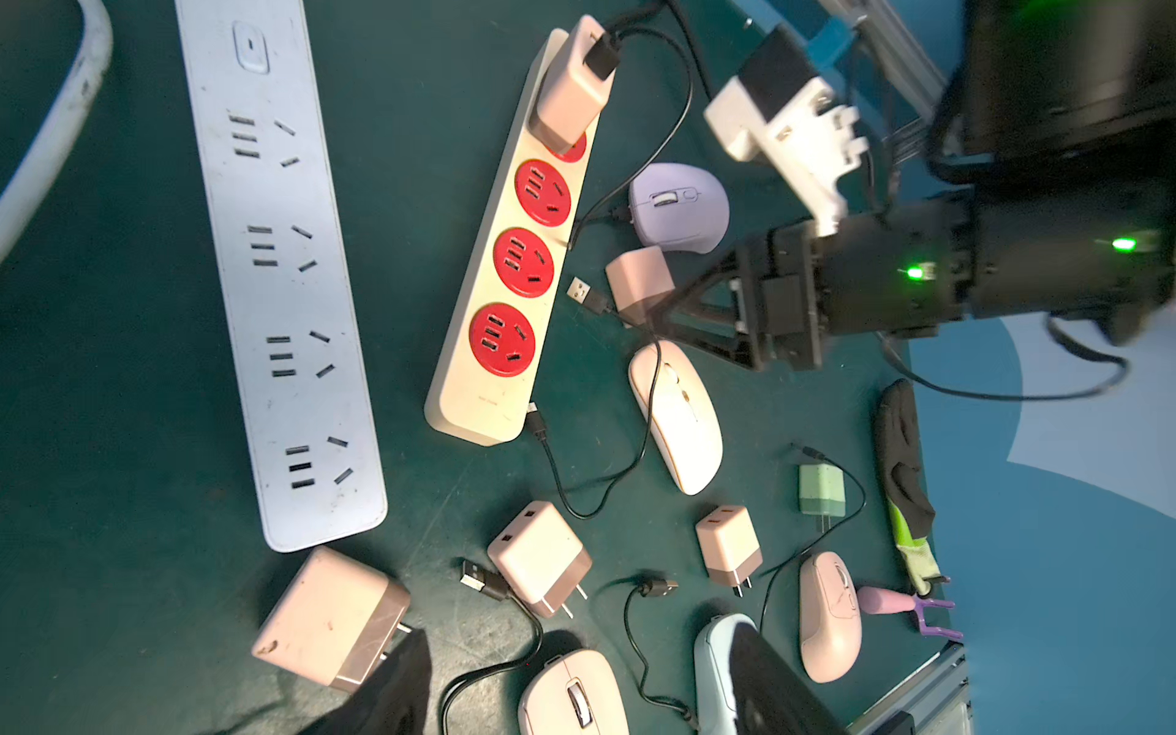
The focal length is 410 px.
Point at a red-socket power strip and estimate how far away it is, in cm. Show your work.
Pixel: (509, 267)
Endpoints: (481, 224), (565, 250)
Apparent size = √((565 - 481)² + (250 - 224)²) = 88 px
Real size ≈ 4.9 cm
Distance = focal length × real size / apparent size = 410 × 4.9 / 88 = 22.8 cm
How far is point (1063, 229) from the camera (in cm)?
14.8
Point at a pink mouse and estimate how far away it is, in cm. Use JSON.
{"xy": [573, 694], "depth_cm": 22.0}
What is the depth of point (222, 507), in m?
0.17
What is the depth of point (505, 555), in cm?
20.8
